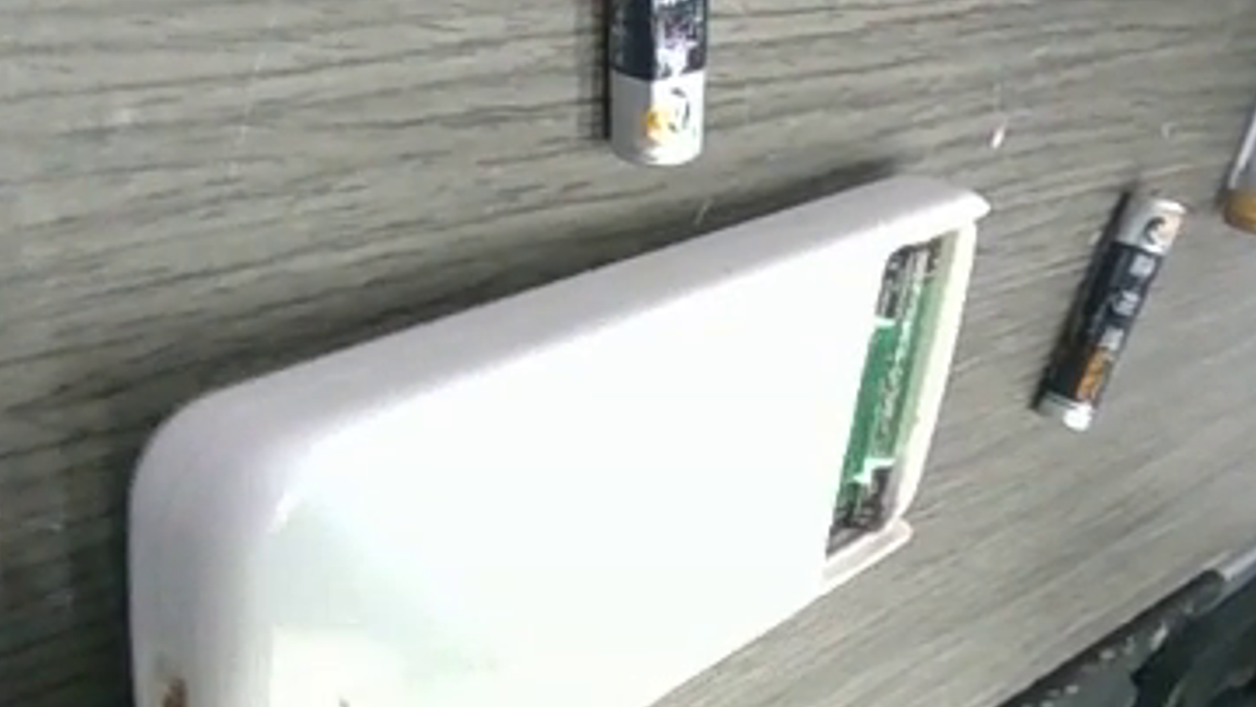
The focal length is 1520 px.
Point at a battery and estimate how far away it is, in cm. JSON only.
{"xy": [1103, 313], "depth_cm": 26.3}
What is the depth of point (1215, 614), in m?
0.408
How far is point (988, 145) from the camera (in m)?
0.223
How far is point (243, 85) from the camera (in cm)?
13.0
